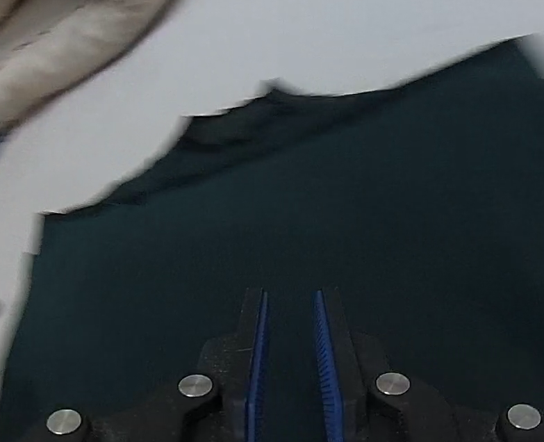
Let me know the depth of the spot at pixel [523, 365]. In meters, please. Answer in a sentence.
The z-distance from the camera to the spot at pixel [523, 365] is 0.125m.
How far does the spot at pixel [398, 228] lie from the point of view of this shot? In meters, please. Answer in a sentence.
The spot at pixel [398, 228] is at a depth of 0.177m.
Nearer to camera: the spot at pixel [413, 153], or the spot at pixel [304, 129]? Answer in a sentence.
For the spot at pixel [413, 153] versus the spot at pixel [304, 129], closer to the camera is the spot at pixel [413, 153].
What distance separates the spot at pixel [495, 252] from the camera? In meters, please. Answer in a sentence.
Looking through the camera, the spot at pixel [495, 252] is about 0.147m away.
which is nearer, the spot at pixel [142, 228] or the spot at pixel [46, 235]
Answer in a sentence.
Between the spot at pixel [142, 228] and the spot at pixel [46, 235], the one that comes first in depth is the spot at pixel [142, 228].
